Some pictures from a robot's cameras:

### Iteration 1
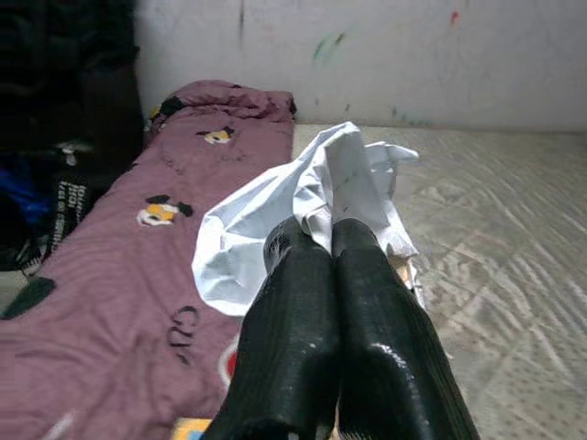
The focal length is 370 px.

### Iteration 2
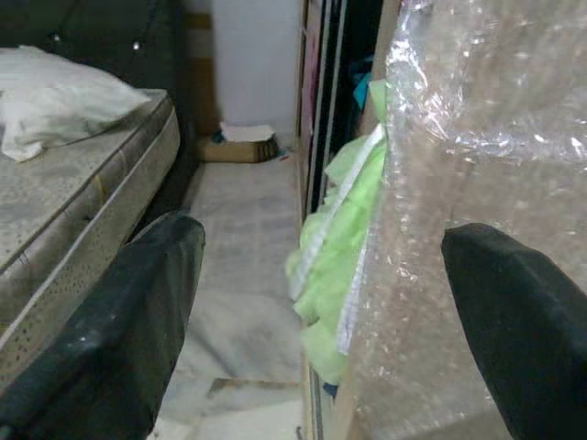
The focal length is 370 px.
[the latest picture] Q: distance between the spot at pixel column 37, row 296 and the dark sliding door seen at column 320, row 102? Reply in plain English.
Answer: Straight line: 0.751 m.
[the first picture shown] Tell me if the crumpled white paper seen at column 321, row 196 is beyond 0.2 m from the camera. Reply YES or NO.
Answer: NO
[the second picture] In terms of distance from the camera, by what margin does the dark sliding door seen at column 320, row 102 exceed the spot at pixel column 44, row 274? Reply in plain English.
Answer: 0.322 m farther.
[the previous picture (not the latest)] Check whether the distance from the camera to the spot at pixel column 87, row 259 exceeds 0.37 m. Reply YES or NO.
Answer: YES
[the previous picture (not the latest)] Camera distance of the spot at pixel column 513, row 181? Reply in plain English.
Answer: Somewhere near 1.050 m.
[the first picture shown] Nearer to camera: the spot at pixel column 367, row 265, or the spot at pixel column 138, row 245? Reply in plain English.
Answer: the spot at pixel column 367, row 265
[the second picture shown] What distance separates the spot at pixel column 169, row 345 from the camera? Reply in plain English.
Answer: Approximately 0.077 m.
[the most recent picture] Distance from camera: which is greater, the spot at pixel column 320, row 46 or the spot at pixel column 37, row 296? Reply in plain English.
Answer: The spot at pixel column 320, row 46 is farther.
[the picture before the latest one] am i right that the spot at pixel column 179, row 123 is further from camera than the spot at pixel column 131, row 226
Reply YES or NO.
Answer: YES
